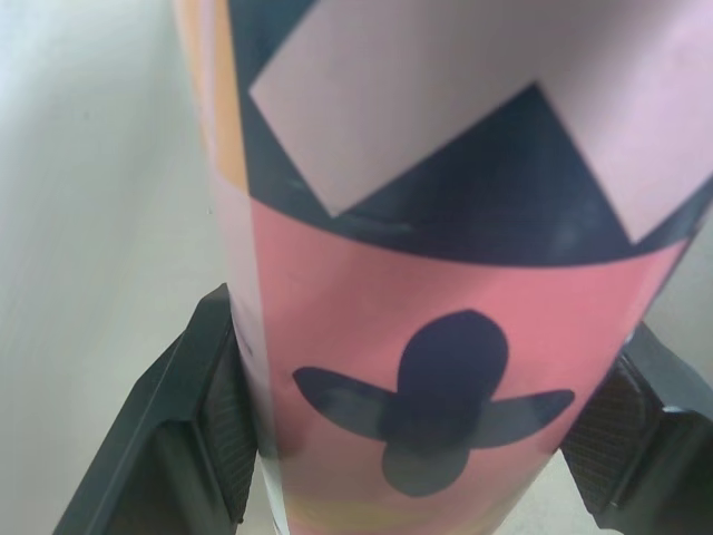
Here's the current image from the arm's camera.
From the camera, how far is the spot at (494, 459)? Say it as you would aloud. Six centimetres.
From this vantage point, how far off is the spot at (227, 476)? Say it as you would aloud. Six centimetres.
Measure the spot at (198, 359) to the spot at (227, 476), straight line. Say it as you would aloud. Two centimetres.
